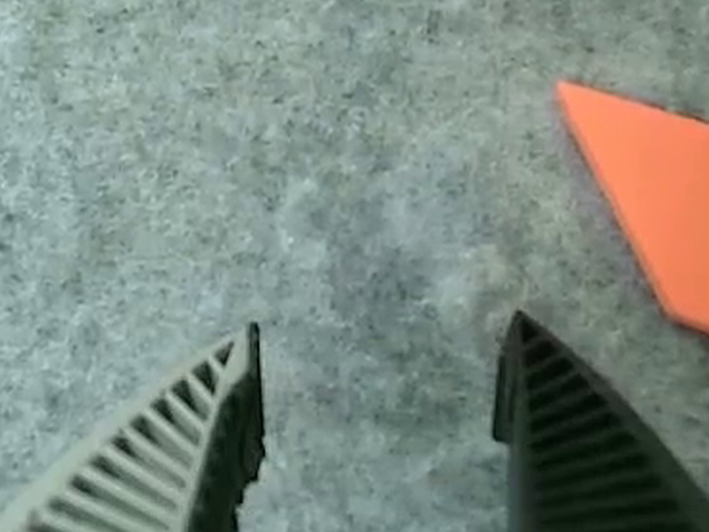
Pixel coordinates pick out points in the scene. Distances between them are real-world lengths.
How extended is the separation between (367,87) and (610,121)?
0.049 metres

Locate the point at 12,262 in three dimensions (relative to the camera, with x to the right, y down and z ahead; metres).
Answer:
(-0.071, -0.001, 0.181)

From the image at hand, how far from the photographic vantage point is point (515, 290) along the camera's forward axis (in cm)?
16.5

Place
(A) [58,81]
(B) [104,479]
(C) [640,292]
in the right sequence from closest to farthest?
1. (B) [104,479]
2. (C) [640,292]
3. (A) [58,81]

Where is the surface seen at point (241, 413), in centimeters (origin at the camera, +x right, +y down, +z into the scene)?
(-1.4, 1.9, 11.1)

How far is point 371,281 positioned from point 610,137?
0.172 ft

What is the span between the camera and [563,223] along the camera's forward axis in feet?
0.546

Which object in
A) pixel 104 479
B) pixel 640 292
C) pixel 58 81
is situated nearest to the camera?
pixel 104 479

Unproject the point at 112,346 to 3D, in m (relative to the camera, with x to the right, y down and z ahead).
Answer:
(-0.049, 0.016, 0.175)

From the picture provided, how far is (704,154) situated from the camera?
15.7 centimetres

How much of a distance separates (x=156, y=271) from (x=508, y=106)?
7.8 cm

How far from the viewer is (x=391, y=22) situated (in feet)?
0.586

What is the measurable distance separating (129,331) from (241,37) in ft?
0.215

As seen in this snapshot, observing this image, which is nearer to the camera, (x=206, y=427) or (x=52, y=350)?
(x=206, y=427)

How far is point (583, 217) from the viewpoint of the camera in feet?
0.546

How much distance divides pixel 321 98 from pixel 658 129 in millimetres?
66

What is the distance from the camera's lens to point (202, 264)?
0.175 meters

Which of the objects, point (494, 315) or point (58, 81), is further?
point (58, 81)

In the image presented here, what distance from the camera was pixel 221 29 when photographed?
0.184 m

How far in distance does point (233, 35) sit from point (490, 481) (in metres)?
0.104

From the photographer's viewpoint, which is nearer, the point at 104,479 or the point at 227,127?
the point at 104,479

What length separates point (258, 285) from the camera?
0.172m

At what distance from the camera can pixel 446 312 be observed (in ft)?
0.546
